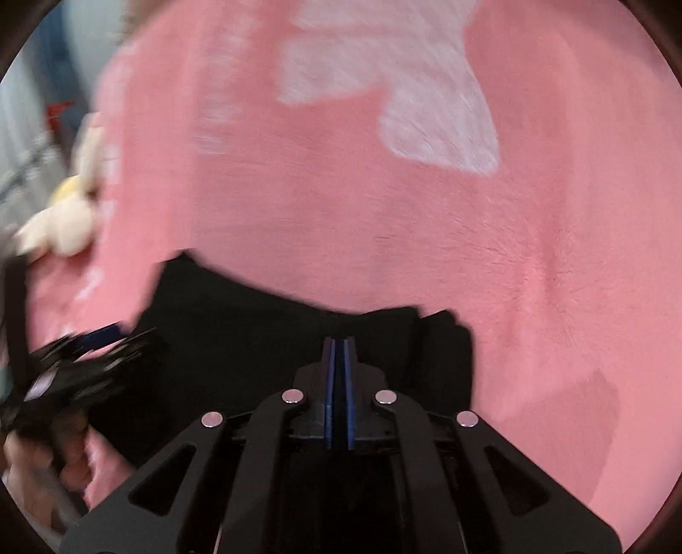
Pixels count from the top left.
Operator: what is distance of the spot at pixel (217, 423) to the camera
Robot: around 63 mm
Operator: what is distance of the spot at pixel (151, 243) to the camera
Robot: around 296 mm
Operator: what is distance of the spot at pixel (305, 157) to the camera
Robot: around 223 mm
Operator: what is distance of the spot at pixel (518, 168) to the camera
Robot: around 152 mm
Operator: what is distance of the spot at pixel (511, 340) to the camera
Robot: around 136 mm
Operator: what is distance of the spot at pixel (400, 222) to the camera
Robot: around 197 mm
